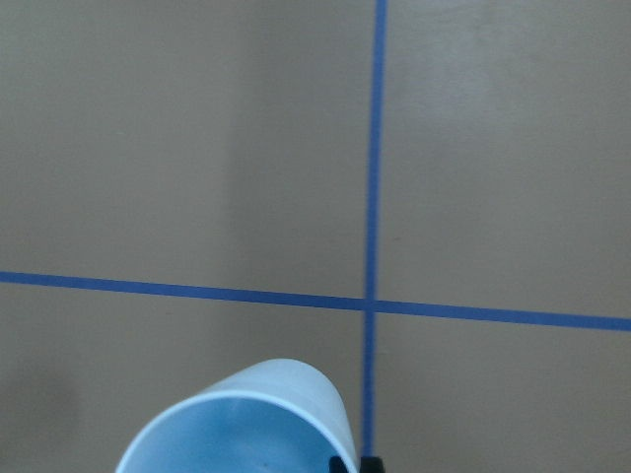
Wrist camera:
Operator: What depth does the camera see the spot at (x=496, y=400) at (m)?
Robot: 0.359 meters.
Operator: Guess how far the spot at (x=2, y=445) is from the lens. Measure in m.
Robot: 0.419 meters.
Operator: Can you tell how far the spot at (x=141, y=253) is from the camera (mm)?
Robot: 411 millimeters.
